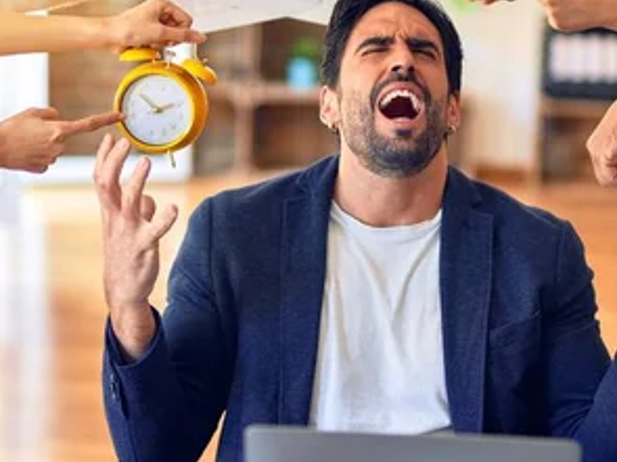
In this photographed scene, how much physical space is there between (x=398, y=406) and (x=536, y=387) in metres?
0.20

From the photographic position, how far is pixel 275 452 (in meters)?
1.48

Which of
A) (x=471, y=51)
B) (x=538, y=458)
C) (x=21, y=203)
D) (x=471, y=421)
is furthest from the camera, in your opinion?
(x=471, y=51)

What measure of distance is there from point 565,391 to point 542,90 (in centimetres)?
574

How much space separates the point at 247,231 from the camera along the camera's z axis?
2205 millimetres

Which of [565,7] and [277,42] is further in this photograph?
[277,42]

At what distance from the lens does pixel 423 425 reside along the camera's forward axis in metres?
2.11

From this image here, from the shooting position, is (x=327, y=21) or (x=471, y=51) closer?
(x=327, y=21)

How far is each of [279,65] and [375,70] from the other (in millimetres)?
5877

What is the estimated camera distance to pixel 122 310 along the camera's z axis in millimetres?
1965

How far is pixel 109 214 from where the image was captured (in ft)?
6.24

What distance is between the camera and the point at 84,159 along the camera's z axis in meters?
7.86

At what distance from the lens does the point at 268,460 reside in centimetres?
148

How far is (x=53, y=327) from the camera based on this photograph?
16.8 ft

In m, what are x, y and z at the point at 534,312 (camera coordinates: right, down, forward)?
(0.31, 0.11, 2.13)

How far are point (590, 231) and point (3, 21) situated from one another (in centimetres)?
466

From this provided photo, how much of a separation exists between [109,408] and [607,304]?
354 cm

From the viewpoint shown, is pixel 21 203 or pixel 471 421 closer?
pixel 471 421

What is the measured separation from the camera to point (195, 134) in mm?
2161

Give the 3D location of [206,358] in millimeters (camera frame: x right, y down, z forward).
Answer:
(-139, 174, 2162)

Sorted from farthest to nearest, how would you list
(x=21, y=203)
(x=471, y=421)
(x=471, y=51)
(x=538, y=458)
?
(x=471, y=51) > (x=21, y=203) > (x=471, y=421) > (x=538, y=458)

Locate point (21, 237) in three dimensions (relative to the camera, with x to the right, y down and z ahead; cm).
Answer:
(-115, 3, 639)

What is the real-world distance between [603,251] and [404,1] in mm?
4182
